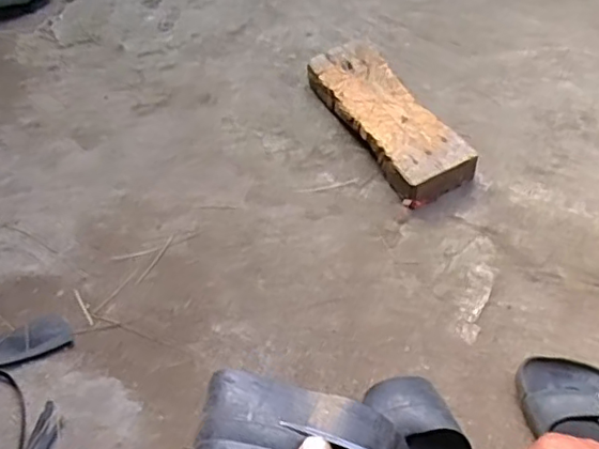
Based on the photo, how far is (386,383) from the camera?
0.685 meters

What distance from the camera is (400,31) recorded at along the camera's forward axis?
105.3 centimetres

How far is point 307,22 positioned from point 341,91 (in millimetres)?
209

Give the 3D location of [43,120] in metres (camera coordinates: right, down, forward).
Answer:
(-0.398, -0.162, 0.984)

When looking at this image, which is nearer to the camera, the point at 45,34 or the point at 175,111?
the point at 175,111

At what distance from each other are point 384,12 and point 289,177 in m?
0.375

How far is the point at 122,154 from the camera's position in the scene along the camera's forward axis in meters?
0.940

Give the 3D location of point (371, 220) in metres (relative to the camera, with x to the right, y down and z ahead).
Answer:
(0.097, -0.005, 0.855)

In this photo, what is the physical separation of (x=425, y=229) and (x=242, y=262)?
24.3 centimetres

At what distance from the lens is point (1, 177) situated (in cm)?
91.4

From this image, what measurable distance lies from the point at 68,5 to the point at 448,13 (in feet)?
2.201

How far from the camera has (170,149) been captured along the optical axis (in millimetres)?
943

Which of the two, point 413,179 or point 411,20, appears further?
point 411,20

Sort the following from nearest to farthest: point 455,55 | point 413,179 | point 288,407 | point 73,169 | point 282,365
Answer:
1. point 288,407
2. point 282,365
3. point 413,179
4. point 73,169
5. point 455,55

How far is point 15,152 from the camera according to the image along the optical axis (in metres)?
0.950

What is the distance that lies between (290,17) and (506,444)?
0.748 meters

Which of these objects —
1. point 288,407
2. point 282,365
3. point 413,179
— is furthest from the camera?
point 413,179

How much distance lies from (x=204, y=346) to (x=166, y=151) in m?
0.332

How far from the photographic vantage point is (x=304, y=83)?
3.295 feet

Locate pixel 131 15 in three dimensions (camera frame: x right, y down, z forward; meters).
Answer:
(-0.294, -0.364, 1.105)

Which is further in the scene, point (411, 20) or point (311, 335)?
point (411, 20)

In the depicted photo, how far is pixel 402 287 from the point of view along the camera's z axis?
79.1cm

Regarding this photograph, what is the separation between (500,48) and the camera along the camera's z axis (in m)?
1.020
